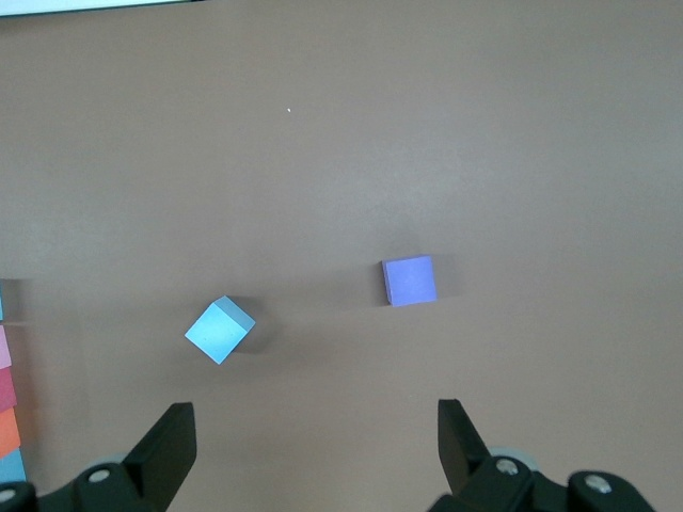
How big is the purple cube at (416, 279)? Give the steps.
Real size ≈ 6.4 cm
Edges: (385, 284), (434, 277)
Apparent size = √((434 − 385)² + (284 − 277)²) = 49 px
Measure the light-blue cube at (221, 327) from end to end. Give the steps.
Real size ≈ 7.5 cm
Edges: (202, 349), (239, 307)
Apparent size = √((239 − 202)² + (349 − 307)²) = 56 px
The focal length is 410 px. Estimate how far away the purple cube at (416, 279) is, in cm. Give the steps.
Distance from the camera = focal length × real size ÷ apparent size = 410 × 6.4 ÷ 49 = 53.6 cm
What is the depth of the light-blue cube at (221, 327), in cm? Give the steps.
Distance from the camera = focal length × real size ÷ apparent size = 410 × 7.5 ÷ 56 = 54.9 cm
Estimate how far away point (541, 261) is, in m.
0.60
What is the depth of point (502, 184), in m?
0.60
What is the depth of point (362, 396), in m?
0.61
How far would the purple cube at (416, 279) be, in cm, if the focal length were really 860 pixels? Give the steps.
Distance from the camera = focal length × real size ÷ apparent size = 860 × 6.4 ÷ 49 = 112.3 cm
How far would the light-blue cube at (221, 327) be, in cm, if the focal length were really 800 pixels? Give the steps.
Distance from the camera = focal length × real size ÷ apparent size = 800 × 7.5 ÷ 56 = 107.1 cm
